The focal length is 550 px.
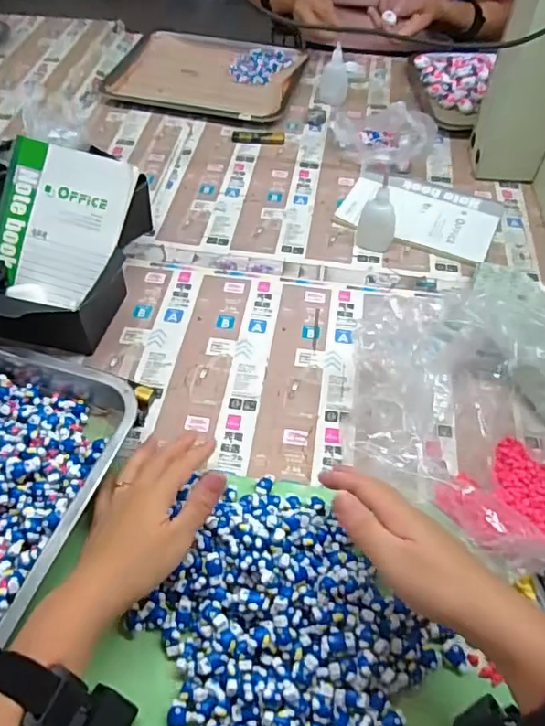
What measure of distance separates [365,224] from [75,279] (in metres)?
0.347

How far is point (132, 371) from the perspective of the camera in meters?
0.567

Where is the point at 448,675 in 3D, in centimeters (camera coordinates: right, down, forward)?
(12.6, 22.4, 39.4)

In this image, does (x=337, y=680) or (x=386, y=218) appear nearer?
(x=337, y=680)

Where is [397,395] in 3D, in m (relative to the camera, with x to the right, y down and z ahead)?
(0.113, 0.029, 0.497)

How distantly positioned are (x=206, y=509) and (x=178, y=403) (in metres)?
0.162

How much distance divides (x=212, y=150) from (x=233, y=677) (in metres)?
0.704

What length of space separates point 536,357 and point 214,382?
30.9 centimetres

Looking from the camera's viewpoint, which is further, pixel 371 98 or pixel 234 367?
pixel 371 98

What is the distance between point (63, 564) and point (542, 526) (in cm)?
37.9

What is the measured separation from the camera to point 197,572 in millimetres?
412

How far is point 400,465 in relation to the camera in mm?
441

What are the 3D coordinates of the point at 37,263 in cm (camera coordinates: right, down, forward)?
(-25.5, -10.7, 59.3)

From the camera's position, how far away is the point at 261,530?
1.414ft

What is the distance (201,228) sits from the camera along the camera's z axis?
71.0 cm

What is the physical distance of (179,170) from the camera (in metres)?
0.797

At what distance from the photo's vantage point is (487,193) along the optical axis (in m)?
0.764

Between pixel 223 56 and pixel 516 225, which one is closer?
pixel 516 225

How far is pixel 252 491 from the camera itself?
1.571 ft

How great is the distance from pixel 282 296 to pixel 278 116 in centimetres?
39.3

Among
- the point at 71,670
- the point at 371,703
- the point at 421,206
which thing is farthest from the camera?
the point at 421,206

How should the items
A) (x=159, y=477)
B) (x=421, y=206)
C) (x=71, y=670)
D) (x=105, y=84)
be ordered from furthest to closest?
(x=105, y=84)
(x=421, y=206)
(x=159, y=477)
(x=71, y=670)

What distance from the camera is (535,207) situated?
2.438 feet
